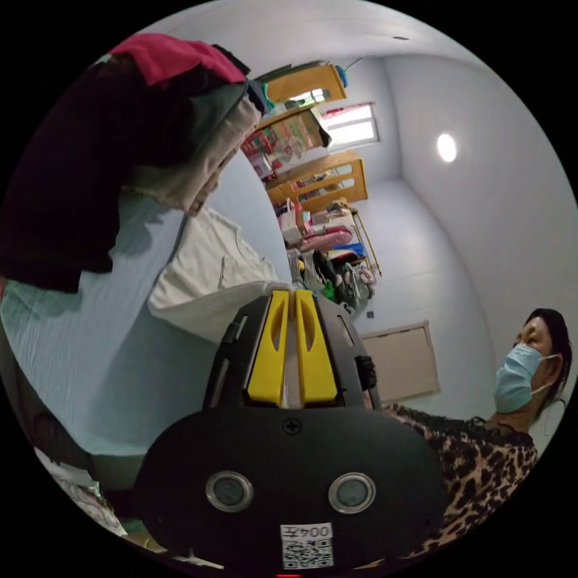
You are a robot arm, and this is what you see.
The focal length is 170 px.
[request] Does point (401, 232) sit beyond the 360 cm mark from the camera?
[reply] no
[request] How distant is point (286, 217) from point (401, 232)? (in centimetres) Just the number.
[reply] 207.8
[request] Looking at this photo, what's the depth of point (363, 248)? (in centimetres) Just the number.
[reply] 222.2
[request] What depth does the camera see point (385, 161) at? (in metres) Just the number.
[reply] 2.543
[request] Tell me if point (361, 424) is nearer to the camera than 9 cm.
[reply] yes
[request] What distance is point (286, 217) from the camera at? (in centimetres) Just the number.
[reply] 263.9
